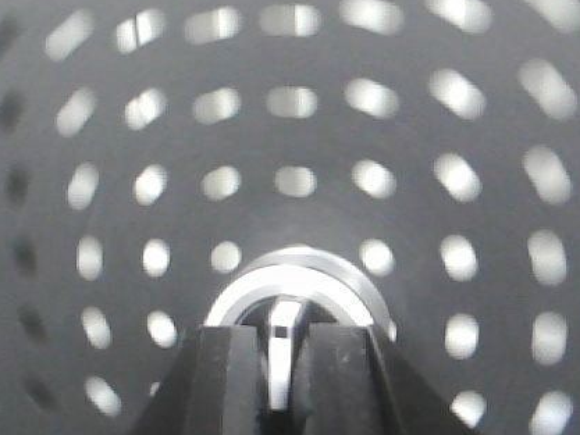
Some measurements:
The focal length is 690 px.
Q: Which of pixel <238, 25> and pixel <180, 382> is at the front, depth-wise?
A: pixel <180, 382>
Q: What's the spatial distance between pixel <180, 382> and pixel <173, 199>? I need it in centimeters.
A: around 5.4 cm
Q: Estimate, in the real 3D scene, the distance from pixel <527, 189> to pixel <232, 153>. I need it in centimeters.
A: around 5.6 cm
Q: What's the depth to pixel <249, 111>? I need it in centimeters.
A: around 13.3 cm
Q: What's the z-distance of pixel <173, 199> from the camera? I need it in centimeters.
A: around 14.0 cm
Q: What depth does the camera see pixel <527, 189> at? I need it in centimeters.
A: around 12.8 cm
